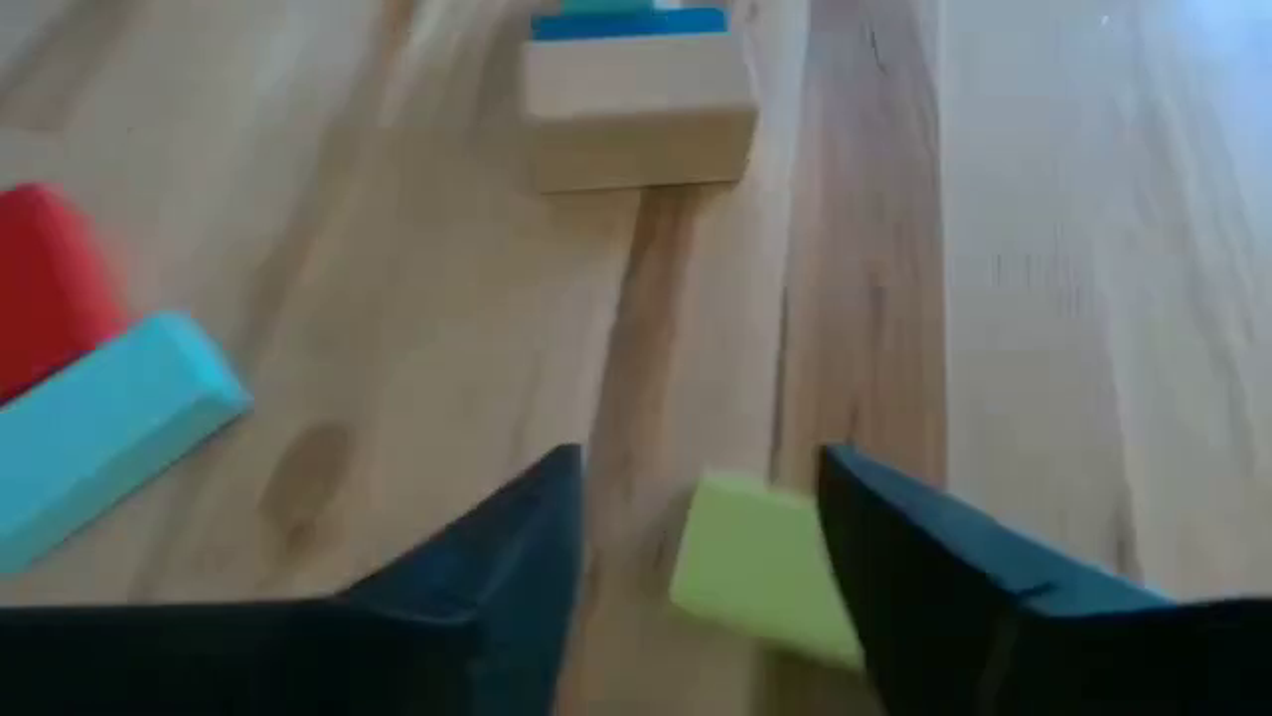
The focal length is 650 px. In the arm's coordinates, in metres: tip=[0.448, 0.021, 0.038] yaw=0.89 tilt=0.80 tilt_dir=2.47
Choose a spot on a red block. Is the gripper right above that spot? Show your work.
Red block: pixel (40, 279)
Spot straight below the gripper: (699, 510)
Gap right in the image ≈ -0.162 m
Gap up in the image ≈ 0.055 m
Image right, in the arm's axes = (cos(yaw), sin(yaw)) = (cos(0.89), sin(0.89)) = (0.629, 0.777)
Image up, in the arm's axes = (-sin(yaw), cos(yaw)) = (-0.777, 0.629)
Move = gap right × image right + gap up × image up = -0.162 × (0.629, 0.777) + 0.055 × (-0.777, 0.629) = (-0.145, -0.091) m
Target = tip + move = (0.448, 0.021) + (-0.145, -0.091) = (0.303, -0.070) m
Distance to move = √((-0.145)² + (-0.091)²) = 0.171 m
Lined up (within 0.02 m)? 0.171 ≥ 0.02, so no
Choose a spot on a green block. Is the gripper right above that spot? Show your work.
Green block: pixel (758, 569)
Spot straight below the gripper: (699, 510)
Gap right in the image ≈ 0.012 m
Gap up in the image ≈ -0.011 m
Image right, in the arm's axes = (cos(yaw), sin(yaw)) = (cos(0.89), sin(0.89)) = (0.629, 0.777)
Image up, in the arm's axes = (-sin(yaw), cos(yaw)) = (-0.777, 0.629)
Move = gap right × image right + gap up × image up = 0.012 × (0.629, 0.777) + (-0.011) × (-0.777, 0.629) = (0.016, 0.002) m
Target = tip + move = (0.448, 0.021) + (0.016, 0.002) = (0.464, 0.023) m
Distance to move = √(0.016² + 0.002²) = 0.016 m
Lined up (within 0.02 m)? 0.016 < 0.02, so yes
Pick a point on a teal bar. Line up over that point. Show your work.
Teal bar: pixel (112, 428)
Spot straight below the gripper: (699, 510)
Gap right in the image ≈ -0.131 m
Gap up in the image ≈ 0.017 m
Image right, in the arm's axes = (cos(yaw), sin(yaw)) = (cos(0.89), sin(0.89)) = (0.629, 0.777)
Image up, in the arm's axes = (-sin(yaw), cos(yaw)) = (-0.777, 0.629)
Move = gap right × image right + gap up × image up = -0.131 × (0.629, 0.777) + 0.017 × (-0.777, 0.629) = (-0.096, -0.091) m
Target = tip + move = (0.448, 0.021) + (-0.096, -0.091) = (0.352, -0.070) m
Distance to move = √((-0.096)² + (-0.091)²) = 0.132 m
Lined up to begin with (within 0.02 m)? 0.132 ≥ 0.02, so no
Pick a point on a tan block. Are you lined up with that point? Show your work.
Tan block: pixel (640, 110)
Spot straight below the gripper: (699, 510)
Gap right in the image ≈ -0.013 m
Gap up in the image ≈ 0.099 m
Image right, in the arm's axes = (cos(yaw), sin(yaw)) = (cos(0.89), sin(0.89)) = (0.629, 0.777)
Image up, in the arm's axes = (-sin(yaw), cos(yaw)) = (-0.777, 0.629)
Move = gap right × image right + gap up × image up = -0.013 × (0.629, 0.777) + 0.099 × (-0.777, 0.629) = (-0.085, 0.052) m
Target = tip + move = (0.448, 0.021) + (-0.085, 0.052) = (0.363, 0.073) m
Distance to move = √((-0.085)² + 0.052²) = 0.100 m
Lined up (within 0.02 m)? 0.100 ≥ 0.02, so no
